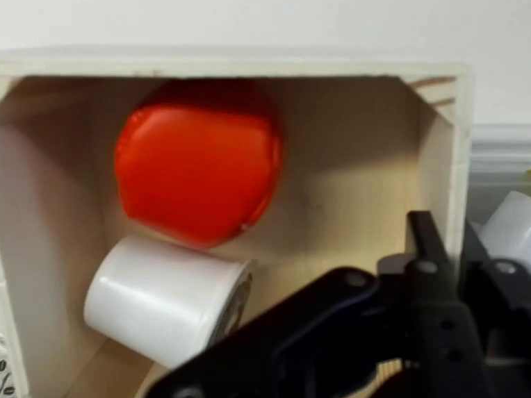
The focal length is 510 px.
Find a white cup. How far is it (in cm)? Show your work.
Pixel: (167, 296)
Endpoints: (90, 286), (231, 320)
Size in the image = √((231 − 90)² + (320 − 286)²) = 145 px
Physical size ≈ 4.6 cm
Distance = focal length × physical size / size in the image = 510 × 4.6 / 145 = 16.2 cm
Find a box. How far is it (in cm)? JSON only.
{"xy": [377, 114], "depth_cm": 18.0}
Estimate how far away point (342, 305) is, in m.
0.11
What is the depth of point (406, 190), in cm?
18.7
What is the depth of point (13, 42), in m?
0.32
